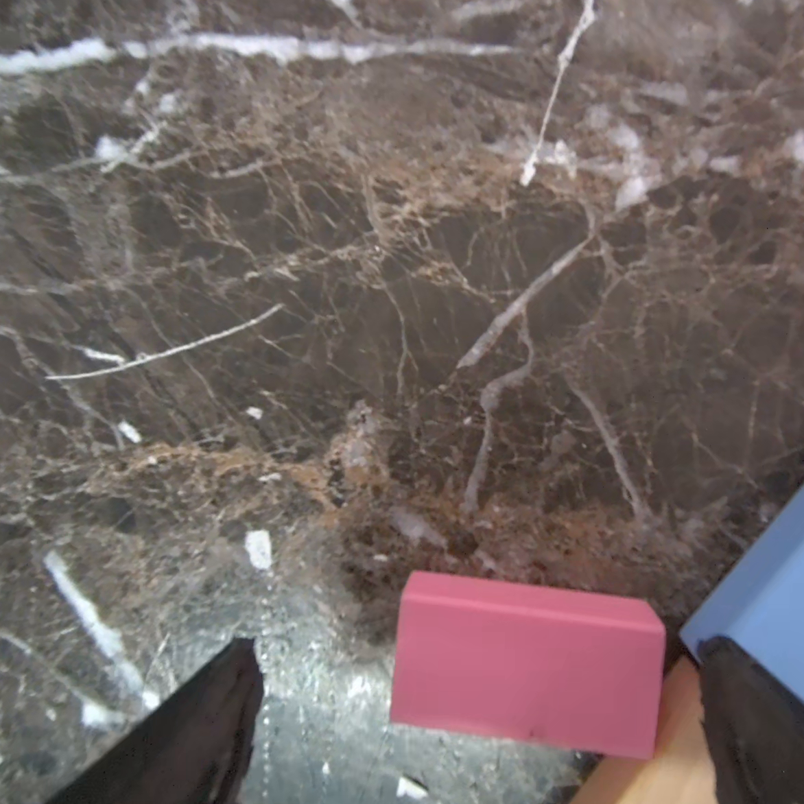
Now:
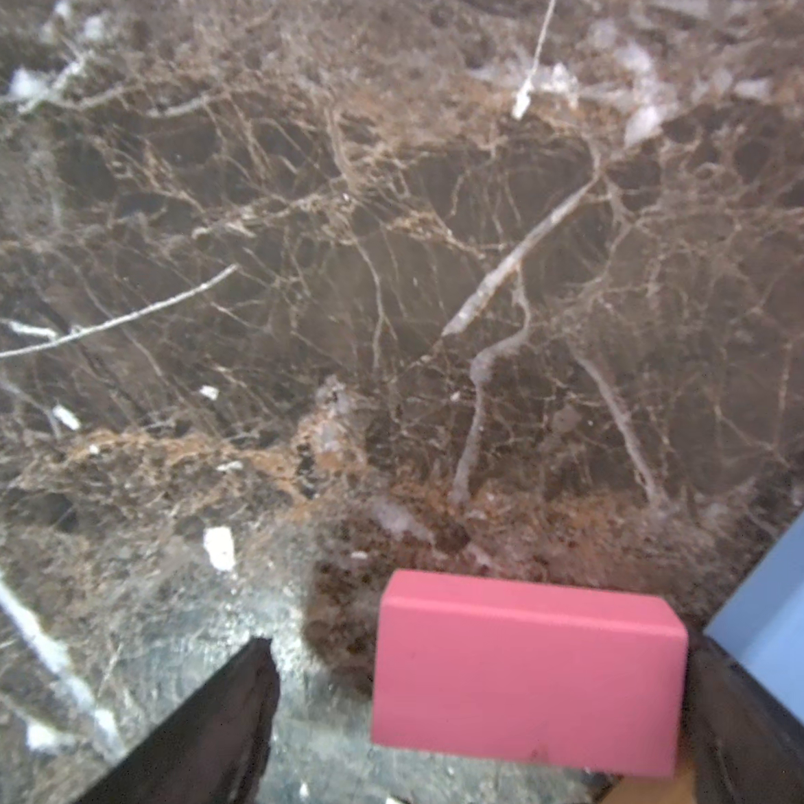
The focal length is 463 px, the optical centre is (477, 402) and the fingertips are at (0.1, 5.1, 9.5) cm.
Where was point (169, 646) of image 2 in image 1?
[211, 635]
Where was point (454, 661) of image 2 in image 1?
[465, 649]
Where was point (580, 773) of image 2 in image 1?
[571, 757]
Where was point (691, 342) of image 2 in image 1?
[671, 378]
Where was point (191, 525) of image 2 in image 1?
[234, 528]
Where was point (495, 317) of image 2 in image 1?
[503, 353]
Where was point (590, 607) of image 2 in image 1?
[583, 607]
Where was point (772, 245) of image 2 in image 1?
[741, 296]
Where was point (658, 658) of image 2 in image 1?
[642, 654]
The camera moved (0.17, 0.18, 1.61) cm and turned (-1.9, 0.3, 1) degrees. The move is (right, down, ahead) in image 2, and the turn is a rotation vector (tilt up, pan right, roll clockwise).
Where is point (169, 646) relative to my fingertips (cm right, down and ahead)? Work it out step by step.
In image 1: (211, 635)
Lens distortion: small
With the camera's turn undone = (211, 635) rotated by (1.9, -0.3, -1) degrees = (216, 621)
Disparity in x = 216 - 169 = 47 px
Pixels from centre = 216 - 477 = -261 px
Depth = (focal length * move right - pixels from centre * move ahead) / disparity = (463 * 0.17 - (-261) * 1.61) / 47 = (78.71 - (-420.21)) / 47 = 498.92 / 47 = 10.6 cm
Right of the camera: about -7.1 cm
Down from the camera: about 5.2 cm
Offset = (right, down, depth) - fingertips = (-7.1, 5.2, 10.6) - (0.1, 5.1, 9.5) = (-7.2, 0.1, 1.1) cm
Between the fingers? no
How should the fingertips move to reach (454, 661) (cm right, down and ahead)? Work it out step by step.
In image 1: (465, 649)
Lens distortion: small
With the camera's turn undone = (465, 649) rotated by (1.9, -0.3, -1) degrees = (467, 630)
Disparity in y = 630 - 661 = -31 px
Pixels from centre = 630 - 402 = 228 px
Depth = (focal length * move down - pixels from centre * move ahead) / disparity = (463 * 0.18 - 228 * 1.61) / (-31) = (83.34 - 367.08) / (-31) = -283.74 / (-31) = 9.2 cm
Right of the camera: about -0.4 cm
Down from the camera: about 4.8 cm
Offset = (right, down, depth) - fingertips = (-0.4, 4.8, 9.2) - (0.1, 5.1, 9.5) = (-0.5, -0.3, -0.3) cm
Between the fingers? yes
